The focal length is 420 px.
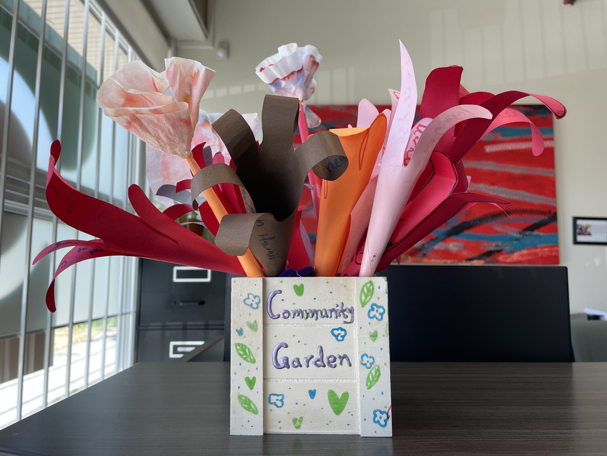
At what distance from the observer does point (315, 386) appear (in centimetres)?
40

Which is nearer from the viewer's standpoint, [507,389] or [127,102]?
[127,102]

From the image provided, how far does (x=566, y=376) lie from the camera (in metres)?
0.65

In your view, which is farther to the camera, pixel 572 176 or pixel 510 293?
pixel 572 176

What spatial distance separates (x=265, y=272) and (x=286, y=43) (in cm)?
325

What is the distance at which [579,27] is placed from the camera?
3.43 meters

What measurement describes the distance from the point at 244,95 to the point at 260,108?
0.32m

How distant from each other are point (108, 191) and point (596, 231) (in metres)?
3.48

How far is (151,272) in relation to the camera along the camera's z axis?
2410mm

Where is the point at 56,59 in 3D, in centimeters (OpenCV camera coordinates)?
(-102, -69, 174)

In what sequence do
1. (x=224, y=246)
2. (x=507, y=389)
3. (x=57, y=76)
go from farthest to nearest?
(x=57, y=76) > (x=507, y=389) > (x=224, y=246)

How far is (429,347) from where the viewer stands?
95cm

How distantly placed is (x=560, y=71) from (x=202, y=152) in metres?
3.83

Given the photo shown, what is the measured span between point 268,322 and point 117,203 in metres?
2.28

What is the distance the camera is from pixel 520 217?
10.6 ft

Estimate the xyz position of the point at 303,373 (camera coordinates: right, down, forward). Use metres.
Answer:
(0.00, 0.14, 0.40)

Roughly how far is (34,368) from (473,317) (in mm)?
1545

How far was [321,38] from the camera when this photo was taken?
340 centimetres

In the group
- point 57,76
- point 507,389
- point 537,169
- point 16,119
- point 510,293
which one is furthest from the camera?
point 537,169

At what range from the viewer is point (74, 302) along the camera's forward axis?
1874 mm

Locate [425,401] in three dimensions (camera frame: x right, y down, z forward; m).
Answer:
(0.15, 0.21, 0.51)

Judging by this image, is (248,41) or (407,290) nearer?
(407,290)

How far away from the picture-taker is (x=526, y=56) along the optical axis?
340 cm
